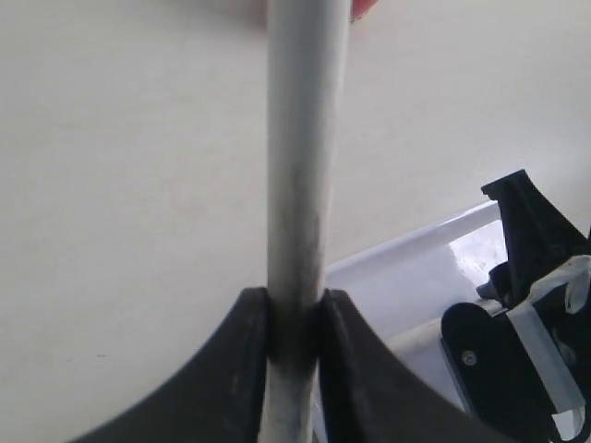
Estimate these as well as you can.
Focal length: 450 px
How far does the spot at pixel <488, 327> lie from the point of view of this shot?
a: 20cm
b: 10cm
=> a
Is the spot at pixel <530, 426> or is the spot at pixel <450, 230> the farther one from the camera?
a: the spot at pixel <530, 426>
b: the spot at pixel <450, 230>
=> b
Need to know if the spot at pixel <244, 50> is further from the camera than the spot at pixel <357, 273>.
a: Yes
b: No
=> a
Could you tell me how far apart the spot at pixel <450, 230> and the spot at pixel <530, 426> really are?
a: 39cm
b: 11cm
c: 73cm
d: 21cm
=> d
Pick the farther one: the spot at pixel <199, 421> or the spot at pixel <159, 109>.
a: the spot at pixel <199, 421>
b: the spot at pixel <159, 109>
=> b
Estimate the distance that separates the spot at pixel <244, 50> and the spot at pixel <199, 421>.
a: 40cm
b: 77cm
=> a
